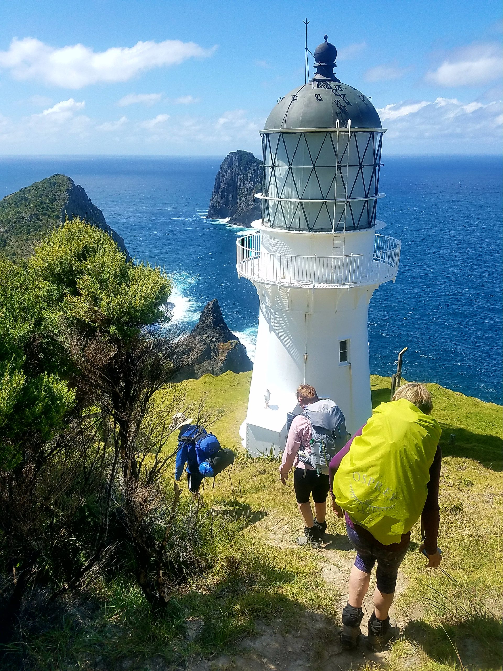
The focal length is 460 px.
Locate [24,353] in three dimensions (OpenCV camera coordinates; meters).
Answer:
(-2.73, 0.21, 5.57)

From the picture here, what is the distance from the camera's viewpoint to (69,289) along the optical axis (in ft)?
26.5

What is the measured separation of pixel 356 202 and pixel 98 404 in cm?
678

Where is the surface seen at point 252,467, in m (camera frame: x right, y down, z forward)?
(0.03, 3.10, 10.89)

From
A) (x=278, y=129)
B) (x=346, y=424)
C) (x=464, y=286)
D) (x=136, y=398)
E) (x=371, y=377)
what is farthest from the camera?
(x=464, y=286)

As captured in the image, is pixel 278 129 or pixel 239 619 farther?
pixel 278 129

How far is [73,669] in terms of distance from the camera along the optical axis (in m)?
4.05

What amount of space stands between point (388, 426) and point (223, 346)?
3362 centimetres

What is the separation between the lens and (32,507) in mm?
4672

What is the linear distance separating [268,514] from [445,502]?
107 inches

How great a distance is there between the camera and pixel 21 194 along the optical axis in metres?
62.7

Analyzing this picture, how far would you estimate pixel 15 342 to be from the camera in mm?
5586

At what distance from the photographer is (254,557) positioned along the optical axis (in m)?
5.43

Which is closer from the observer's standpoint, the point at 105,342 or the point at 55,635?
the point at 55,635

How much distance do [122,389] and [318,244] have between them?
17.2 feet

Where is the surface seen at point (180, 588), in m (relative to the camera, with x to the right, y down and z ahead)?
(-0.80, 2.86, 5.25)

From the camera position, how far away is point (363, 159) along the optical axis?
9914mm

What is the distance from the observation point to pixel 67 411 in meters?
5.91

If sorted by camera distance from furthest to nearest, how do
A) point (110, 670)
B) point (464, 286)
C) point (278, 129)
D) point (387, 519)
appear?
1. point (464, 286)
2. point (278, 129)
3. point (110, 670)
4. point (387, 519)

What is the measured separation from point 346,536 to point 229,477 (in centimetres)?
393

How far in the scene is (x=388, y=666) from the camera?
378 cm

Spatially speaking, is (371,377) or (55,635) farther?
(371,377)

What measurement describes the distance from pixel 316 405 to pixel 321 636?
2.37m
